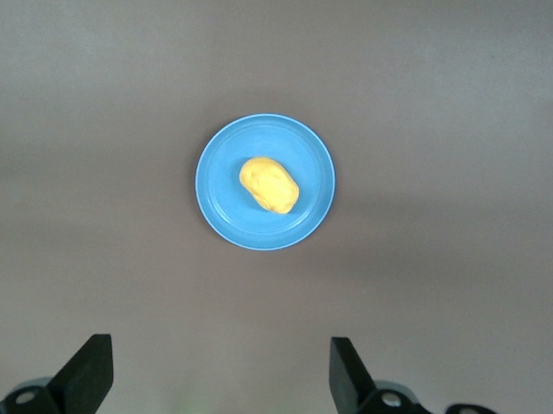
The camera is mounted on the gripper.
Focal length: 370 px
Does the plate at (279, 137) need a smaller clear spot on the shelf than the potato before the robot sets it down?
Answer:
No
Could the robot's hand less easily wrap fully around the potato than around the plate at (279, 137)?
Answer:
No
